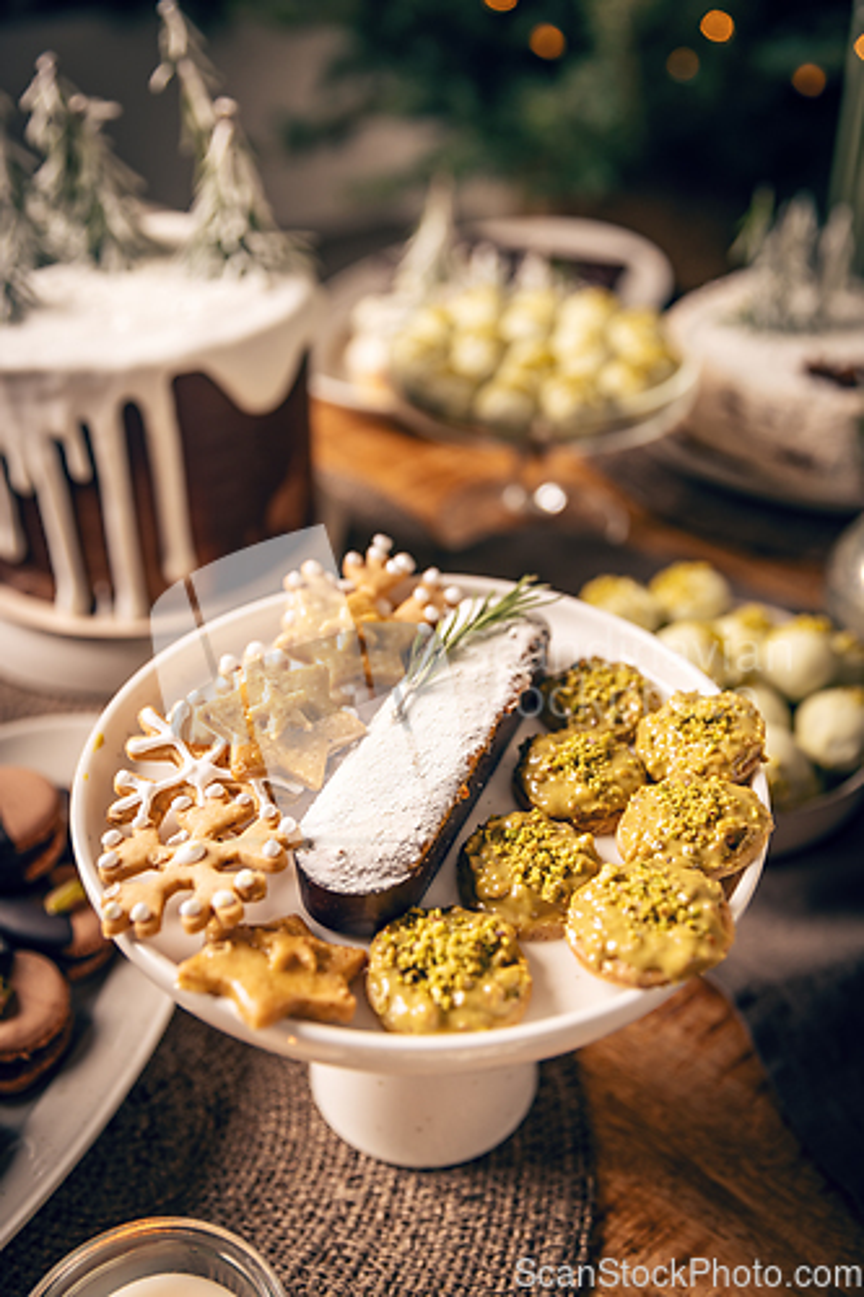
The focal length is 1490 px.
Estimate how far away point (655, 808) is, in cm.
58.8
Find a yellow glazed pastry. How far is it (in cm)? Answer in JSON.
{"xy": [447, 974], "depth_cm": 53.0}
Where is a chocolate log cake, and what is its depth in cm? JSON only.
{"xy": [413, 784], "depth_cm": 56.6}
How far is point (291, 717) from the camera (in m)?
0.581
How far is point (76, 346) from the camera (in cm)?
84.7
